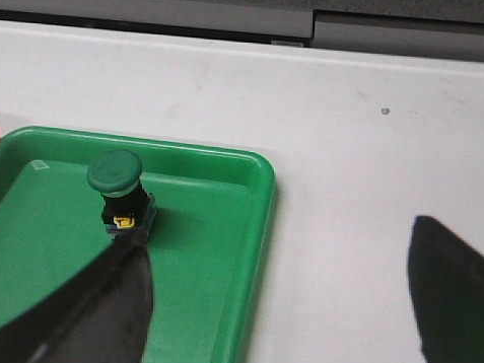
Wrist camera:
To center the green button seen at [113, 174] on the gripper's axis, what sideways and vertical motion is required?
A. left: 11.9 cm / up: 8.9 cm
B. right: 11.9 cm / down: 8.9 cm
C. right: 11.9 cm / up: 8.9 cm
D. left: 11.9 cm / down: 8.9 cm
D. left: 11.9 cm / down: 8.9 cm
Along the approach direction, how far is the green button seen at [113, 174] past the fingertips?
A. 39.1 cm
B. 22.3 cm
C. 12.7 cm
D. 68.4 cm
B. 22.3 cm
